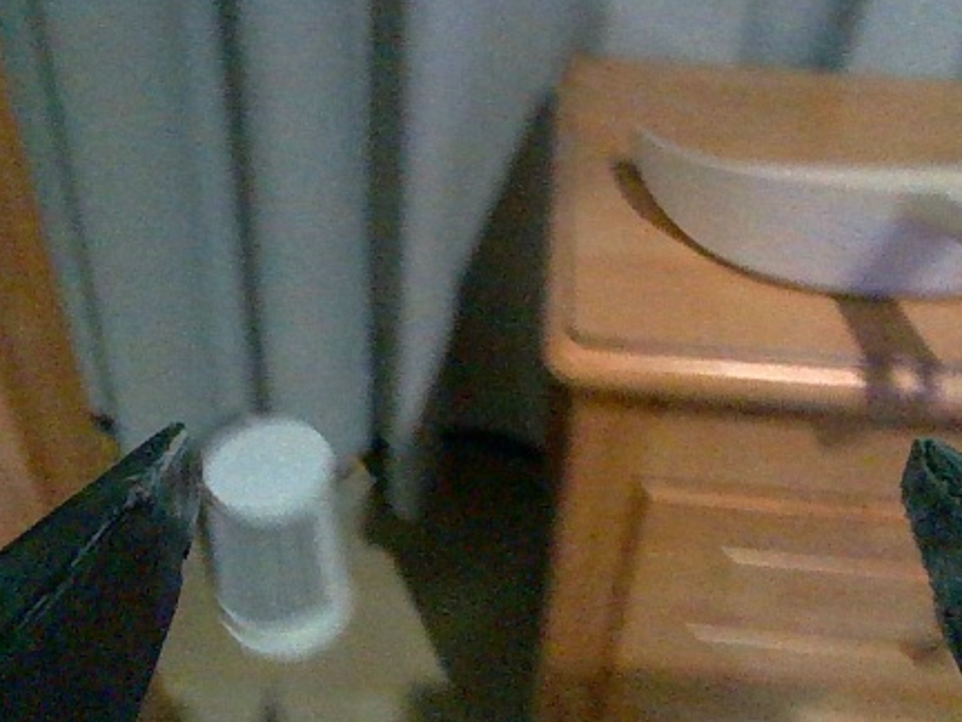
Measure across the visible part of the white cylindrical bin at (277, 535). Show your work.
Real size: about 22.3 cm
Edge pixels: (255, 417), (301, 658)
Apparent size = sqrt((301 - 255)^2 + (658 - 417)^2) = 245 px
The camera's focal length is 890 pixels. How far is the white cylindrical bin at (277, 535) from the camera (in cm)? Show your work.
Distance = focal length * real size / apparent size = 890 * 22.3 / 245 = 81.0 cm
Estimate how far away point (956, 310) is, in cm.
42.1
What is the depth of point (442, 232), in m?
0.759
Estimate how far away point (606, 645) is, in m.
0.503
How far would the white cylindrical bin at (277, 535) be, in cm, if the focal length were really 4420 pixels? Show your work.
Distance = focal length * real size / apparent size = 4420 * 22.3 / 245 = 402.3 cm
